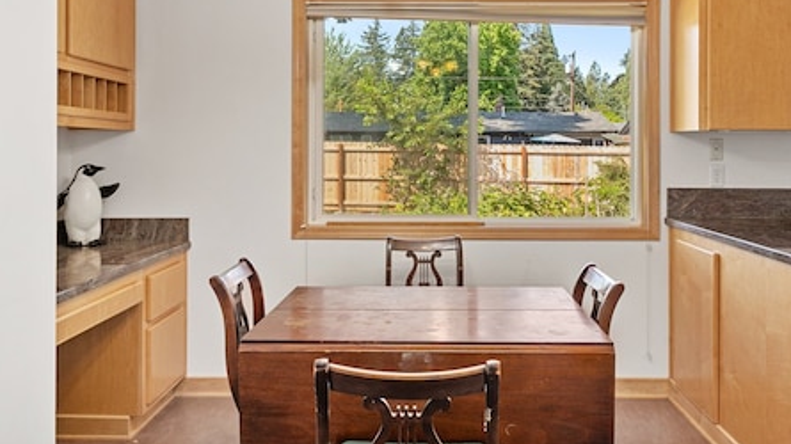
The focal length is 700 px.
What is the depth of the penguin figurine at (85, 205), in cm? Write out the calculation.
Edges: (97, 164), (68, 245)
Physical span ≈ 40.1 cm
Apparent span = √((97 - 68)² + (245 - 164)²) = 86 px
Depth = focal length · physical span / apparent span = 700 · 40.1 / 86 = 326.4 cm
